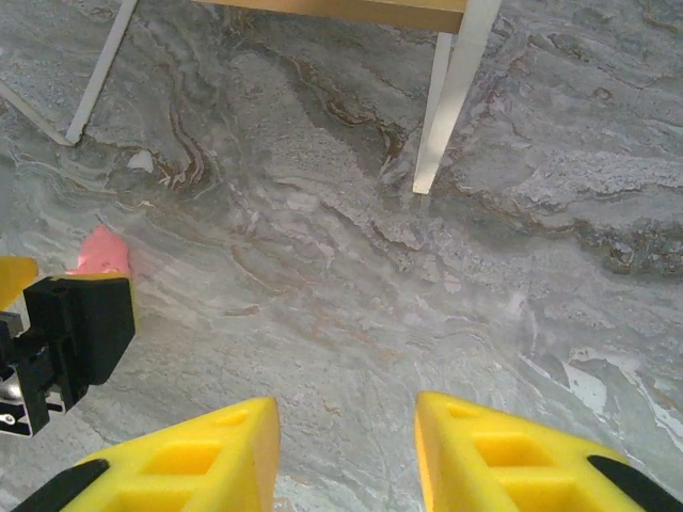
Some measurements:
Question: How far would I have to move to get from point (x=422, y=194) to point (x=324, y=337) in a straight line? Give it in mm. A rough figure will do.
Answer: approx. 129 millimetres

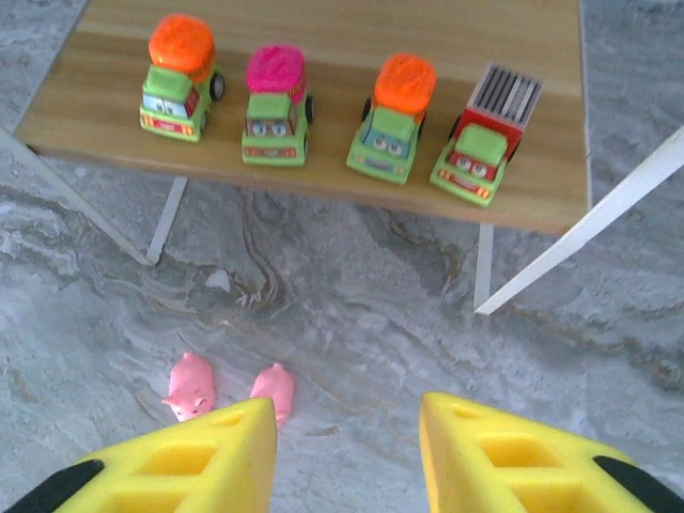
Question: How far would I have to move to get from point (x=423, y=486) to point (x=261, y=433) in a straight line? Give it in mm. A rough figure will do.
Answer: approx. 263 millimetres

